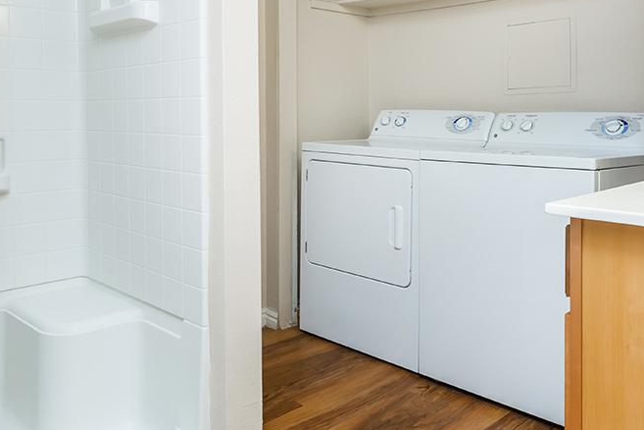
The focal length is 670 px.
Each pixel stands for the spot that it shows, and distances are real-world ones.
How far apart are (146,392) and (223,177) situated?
30.9 inches

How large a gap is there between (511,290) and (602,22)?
1134 millimetres

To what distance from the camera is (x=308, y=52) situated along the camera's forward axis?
3.16 m

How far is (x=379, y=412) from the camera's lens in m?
2.40

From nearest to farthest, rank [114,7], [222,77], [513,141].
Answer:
[222,77], [114,7], [513,141]

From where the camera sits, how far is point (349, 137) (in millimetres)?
3420

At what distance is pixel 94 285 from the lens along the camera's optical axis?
2.49m

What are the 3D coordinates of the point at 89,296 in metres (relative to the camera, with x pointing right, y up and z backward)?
(-0.84, -0.30, -2.35)

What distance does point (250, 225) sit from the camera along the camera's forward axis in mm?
1946

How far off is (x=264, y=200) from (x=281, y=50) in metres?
0.71

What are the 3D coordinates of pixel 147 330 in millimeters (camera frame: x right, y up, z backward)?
(-568, -373, -2133)

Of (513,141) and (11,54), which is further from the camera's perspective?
(513,141)

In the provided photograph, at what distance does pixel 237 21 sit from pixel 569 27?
5.10ft

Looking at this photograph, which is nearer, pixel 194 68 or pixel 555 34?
pixel 194 68

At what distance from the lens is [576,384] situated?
4.20ft

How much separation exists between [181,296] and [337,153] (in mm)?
1137

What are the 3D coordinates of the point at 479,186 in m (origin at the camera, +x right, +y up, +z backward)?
(0.55, 0.10, -2.43)

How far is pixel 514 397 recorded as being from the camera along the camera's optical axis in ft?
7.95

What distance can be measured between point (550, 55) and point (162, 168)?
1.72 meters

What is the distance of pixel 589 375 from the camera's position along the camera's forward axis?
4.14 feet

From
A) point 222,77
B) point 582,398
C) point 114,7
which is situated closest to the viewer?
point 582,398

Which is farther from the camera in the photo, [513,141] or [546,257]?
[513,141]

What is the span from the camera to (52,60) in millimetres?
2421
